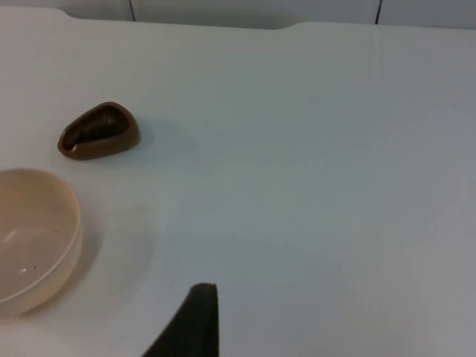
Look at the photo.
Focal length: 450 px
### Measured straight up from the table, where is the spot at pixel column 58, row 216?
It's 1.7 cm up.

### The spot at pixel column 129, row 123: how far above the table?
It's 3.0 cm up.

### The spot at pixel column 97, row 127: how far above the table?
Its height is 2.7 cm.

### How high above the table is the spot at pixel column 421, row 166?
Its height is 0.0 cm.

